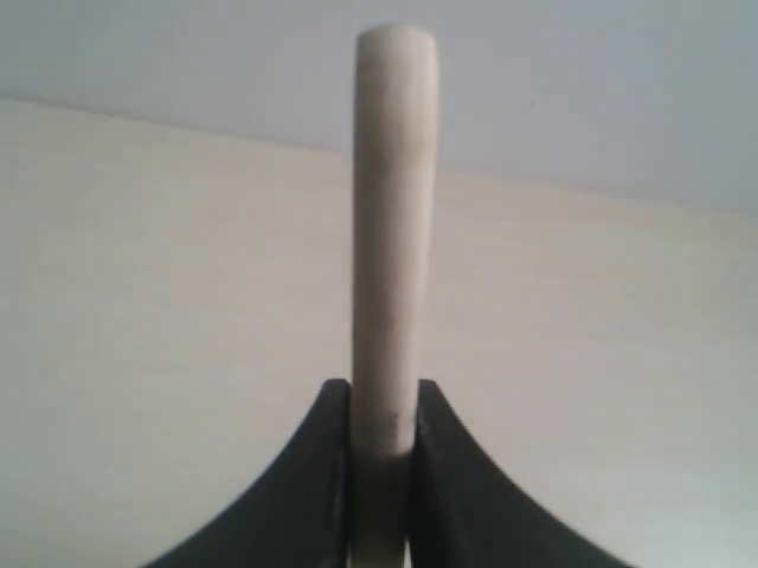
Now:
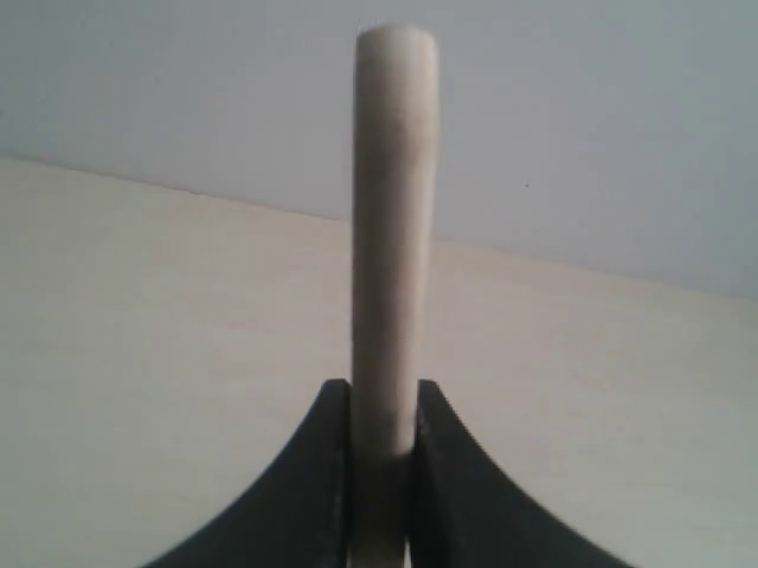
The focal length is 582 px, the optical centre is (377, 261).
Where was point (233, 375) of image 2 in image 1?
[166, 367]
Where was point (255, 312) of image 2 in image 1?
[191, 275]
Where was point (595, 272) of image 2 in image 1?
[599, 185]
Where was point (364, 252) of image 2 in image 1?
moved
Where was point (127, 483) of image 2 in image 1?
[33, 535]
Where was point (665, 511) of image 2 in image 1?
[677, 484]
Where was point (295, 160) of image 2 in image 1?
[229, 64]
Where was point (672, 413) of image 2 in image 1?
[684, 358]
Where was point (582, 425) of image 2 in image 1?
[586, 385]
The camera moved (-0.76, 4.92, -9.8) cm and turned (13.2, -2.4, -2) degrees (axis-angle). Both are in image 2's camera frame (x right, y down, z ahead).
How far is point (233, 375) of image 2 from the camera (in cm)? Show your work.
In image 1: (166, 367)
Lens distortion: small
With the camera's turn undone = (166, 367) rotated by (-13.2, 2.4, 2) degrees = (173, 504)
Disparity in y = 504 - 375 = 129 px
Pixels from centre = 504 - 261 = 243 px
Depth = (focal length * move down - pixels from centre * move ahead) / disparity = (582 * 4.92 - 243 * (-9.8)) / 129 = (2863.44 - (-2381.4)) / 129 = 5244.84 / 129 = 40.7 cm
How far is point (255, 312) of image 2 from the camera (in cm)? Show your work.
In image 1: (191, 275)
Lens distortion: small
With the camera's turn undone = (191, 275) rotated by (-13.2, 2.4, 2) degrees = (209, 405)
Disparity in y = 405 - 312 = 93 px
Pixels from centre = 405 - 261 = 144 px
Depth = (focal length * move down - pixels from centre * move ahead) / disparity = (582 * 4.92 - 144 * (-9.8)) / 93 = (2863.44 - (-1411.2)) / 93 = 4274.64 / 93 = 46.0 cm
